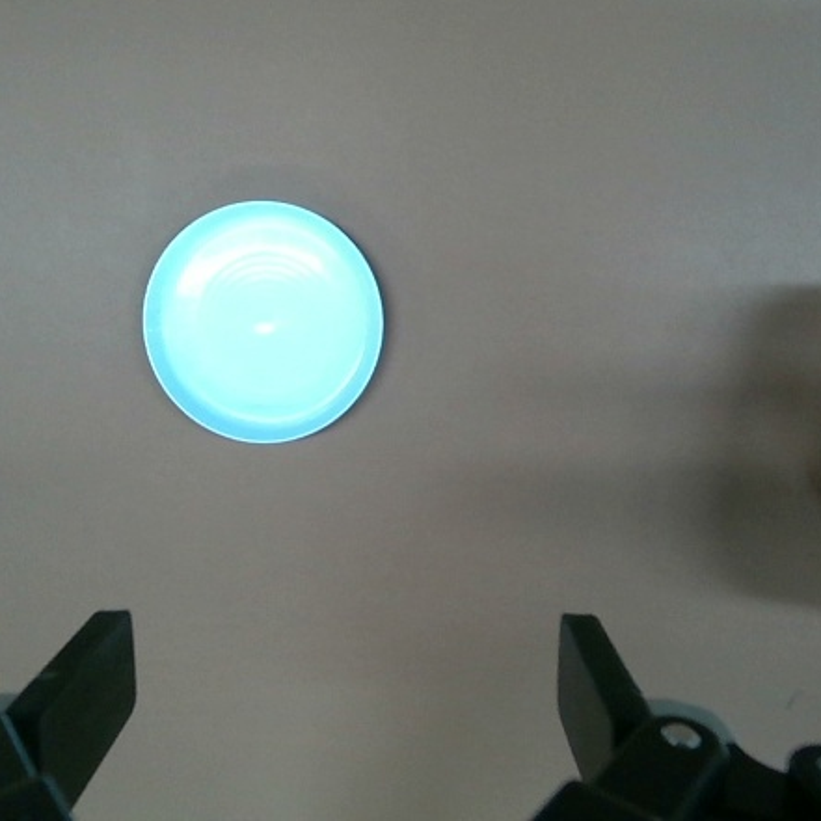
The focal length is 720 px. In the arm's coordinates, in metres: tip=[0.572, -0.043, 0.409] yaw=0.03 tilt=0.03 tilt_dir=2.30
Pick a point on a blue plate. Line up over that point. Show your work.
Blue plate: at (261, 323)
Where the gripper would land: (389, 426)
Offset right in the picture ≈ -0.098 m
Offset up in the picture ≈ 0.084 m
Picture right, in the arm's axes = (cos(yaw), sin(yaw)) = (cos(0.03), sin(0.03)) = (1.000, 0.030)
Picture up, in the arm's axes = (-sin(yaw), cos(yaw)) = (-0.030, 1.000)
Move = offset right × picture right + offset up × picture up = -0.098 × (1.000, 0.030) + 0.084 × (-0.030, 1.000) = (-0.101, 0.081) m
Goal = tip + move = (0.572, -0.043) + (-0.101, 0.081) = (0.471, 0.038) m
Distance to move = √((-0.101)² + 0.081²) = 0.129 m
Lined up before the move (within 0.02 m)? 0.129 ≥ 0.02, so no
